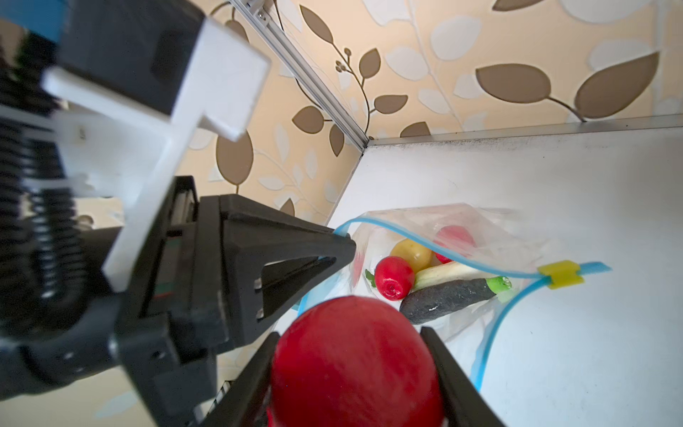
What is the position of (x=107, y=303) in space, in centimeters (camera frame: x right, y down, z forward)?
(-9.2, 3.4, 9.0)

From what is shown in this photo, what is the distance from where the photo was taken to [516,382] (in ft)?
0.930

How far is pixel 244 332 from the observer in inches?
4.83

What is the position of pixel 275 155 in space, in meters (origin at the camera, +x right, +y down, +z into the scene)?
(-0.193, -0.127, 0.621)

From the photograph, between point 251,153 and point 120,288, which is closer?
point 120,288

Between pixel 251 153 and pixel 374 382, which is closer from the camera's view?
pixel 374 382

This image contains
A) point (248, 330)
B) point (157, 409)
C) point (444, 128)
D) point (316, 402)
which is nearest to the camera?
point (316, 402)

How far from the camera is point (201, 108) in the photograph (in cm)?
7.4

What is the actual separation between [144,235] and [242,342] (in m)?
0.073

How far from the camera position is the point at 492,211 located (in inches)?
15.58

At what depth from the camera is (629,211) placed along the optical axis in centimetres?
29.2

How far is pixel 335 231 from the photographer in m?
0.149

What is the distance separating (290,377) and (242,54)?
0.092 m

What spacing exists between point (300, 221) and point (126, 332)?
0.082m

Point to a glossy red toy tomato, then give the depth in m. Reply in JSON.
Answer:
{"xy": [355, 369], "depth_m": 0.067}

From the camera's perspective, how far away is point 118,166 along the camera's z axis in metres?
0.081

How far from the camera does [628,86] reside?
32.2cm

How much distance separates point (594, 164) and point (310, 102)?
600 millimetres
